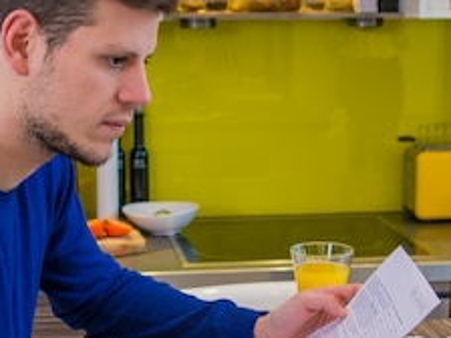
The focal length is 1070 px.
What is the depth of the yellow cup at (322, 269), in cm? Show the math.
Opposite edges: (290, 254), (353, 254)
Physical span ≈ 10.3 cm
Span in the image = 353 − 290 = 63 px
Depth = focal length × physical span / span in the image = 1070 × 10.3 / 63 = 174.9 cm
